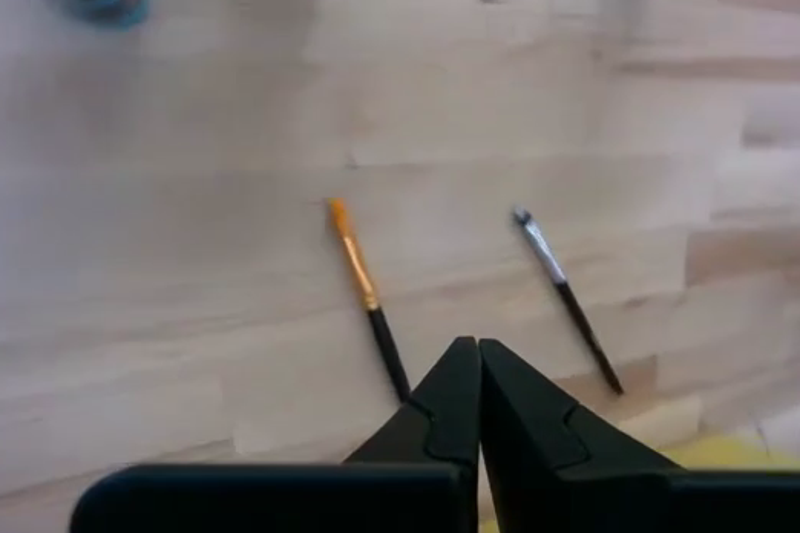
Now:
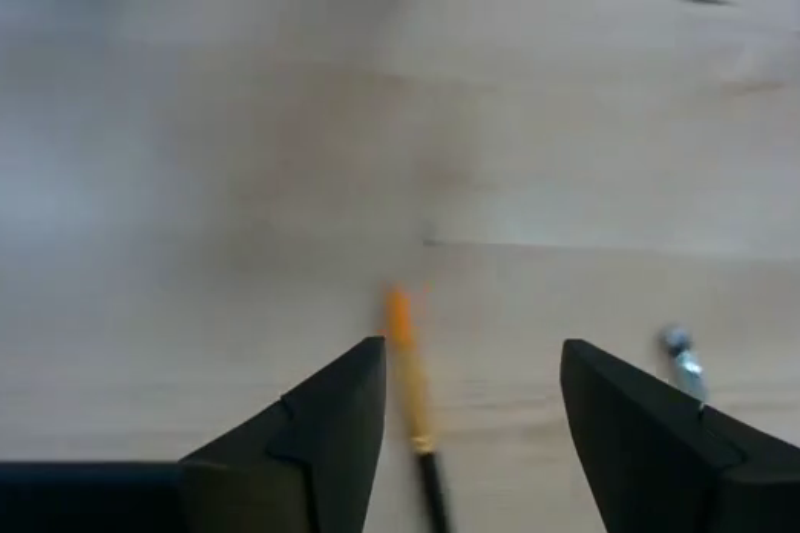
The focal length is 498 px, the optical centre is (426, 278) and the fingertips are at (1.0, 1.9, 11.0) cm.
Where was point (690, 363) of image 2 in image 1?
[534, 229]
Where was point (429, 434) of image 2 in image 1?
[374, 296]
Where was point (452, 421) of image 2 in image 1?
[388, 287]
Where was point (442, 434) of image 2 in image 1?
[382, 297]
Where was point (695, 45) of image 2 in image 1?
[488, 28]
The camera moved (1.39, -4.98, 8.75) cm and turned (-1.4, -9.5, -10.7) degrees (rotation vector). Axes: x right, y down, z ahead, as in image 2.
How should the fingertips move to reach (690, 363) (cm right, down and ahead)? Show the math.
In image 1: (534, 229)
Lens distortion: small
Corrected for the turn = (534, 229) rotated by (1.4, 9.5, 10.7) degrees = (633, 244)
Parallax in y = 244 - 363 = -119 px
Pixels from centre = 244 - 278 = -34 px
Depth = (focal length * move down - pixels from centre * move ahead) / parallax = (498 * (-4.98) - (-34) * 8.75) / (-119) = (-2480.04 - (-297.5)) / (-119) = -2182.54 / (-119) = 18.3 cm
Right of the camera = (x - centre x) * depth / focal length = (690 - 426) * 18.3 / 498 = 9.7 cm
Down from the camera = (y - centre y) * depth / focal length = (363 - 278) * 18.3 / 498 = 3.1 cm
Offset = (right, down, depth) - fingertips = (9.7, 3.1, 18.3) - (1.0, 1.9, 11.0) = (8.7, 1.2, 7.3) cm
Between the fingers? no
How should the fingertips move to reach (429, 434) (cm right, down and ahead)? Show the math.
In image 1: (374, 296)
Lens distortion: small
Corrected for the turn = (374, 296) rotated by (1.4, 9.5, 10.7) degrees = (455, 282)
Parallax in y = 282 - 434 = -152 px
Pixels from centre = 282 - 278 = 4 px
Depth = (focal length * move down - pixels from centre * move ahead) / parallax = (498 * (-4.98) - 4 * 8.75) / (-152) = (-2480.04 - 35) / (-152) = -2515.04 / (-152) = 16.5 cm
Right of the camera = (x - centre x) * depth / focal length = (429 - 426) * 16.5 / 498 = 0.1 cm
Down from the camera = (y - centre y) * depth / focal length = (434 - 278) * 16.5 / 498 = 5.2 cm
Offset = (right, down, depth) - fingertips = (0.1, 5.2, 16.5) - (1.0, 1.9, 11.0) = (-0.9, 3.3, 5.5) cm
Between the fingers? no
